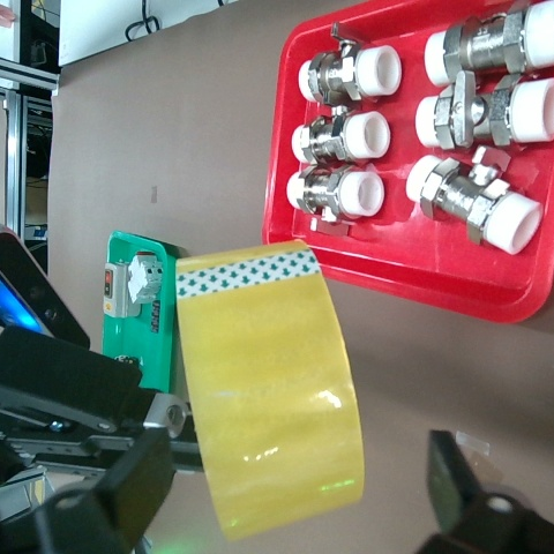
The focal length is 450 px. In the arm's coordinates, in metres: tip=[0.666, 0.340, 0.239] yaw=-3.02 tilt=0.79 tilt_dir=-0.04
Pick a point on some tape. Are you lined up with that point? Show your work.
Tape: at (274, 392)
Spot straight below the gripper: (304, 441)
Gap right in the image ~ 0.009 m (measured parallel to the ground, though from here the point appears left of the landing spot)
Gap up in the image ~ 0.023 m
Image right, in the arm's axes = (cos(yaw), sin(yaw)) = (cos(-3.02), sin(-3.02)) = (-0.993, -0.121)
Image up, in the arm's axes = (-sin(yaw), cos(yaw)) = (0.121, -0.993)
Move = gap right * image right + gap up * image up = 0.009 * (-0.993, -0.121) + 0.023 * (0.121, -0.993) = (-0.006, -0.024) m
Goal = tip + move = (0.666, 0.340) + (-0.006, -0.024) = (0.660, 0.316) m
Distance to move = sqrt((-0.006)**2 + (-0.024)**2) = 0.025 m
Lined up (within 0.02 m)? 0.025 >= 0.02, so no
